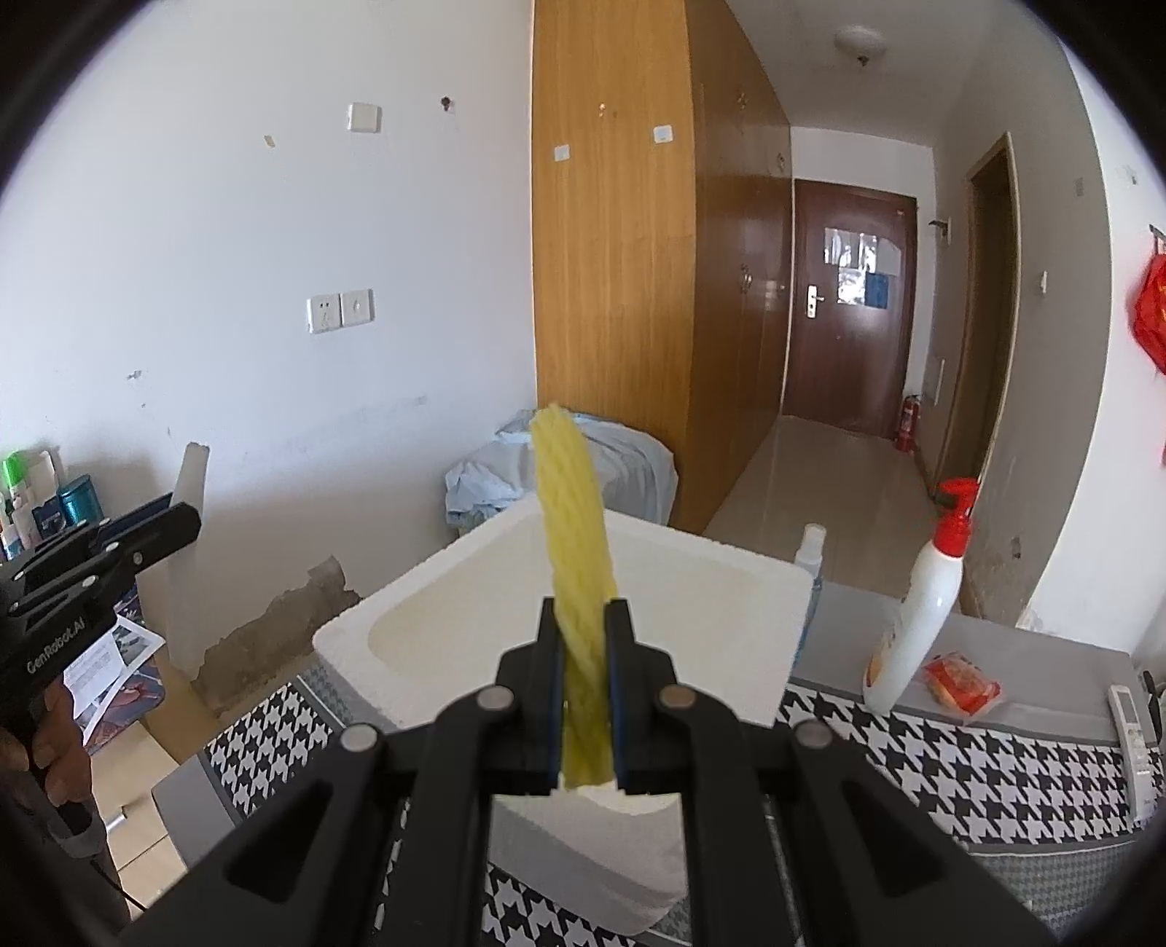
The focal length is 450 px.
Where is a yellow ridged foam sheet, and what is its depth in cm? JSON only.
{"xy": [576, 532], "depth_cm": 10.9}
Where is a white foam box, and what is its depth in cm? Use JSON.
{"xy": [692, 607], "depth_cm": 23.2}
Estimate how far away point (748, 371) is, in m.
2.069
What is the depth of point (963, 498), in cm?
22.2
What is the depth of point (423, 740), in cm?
6.7
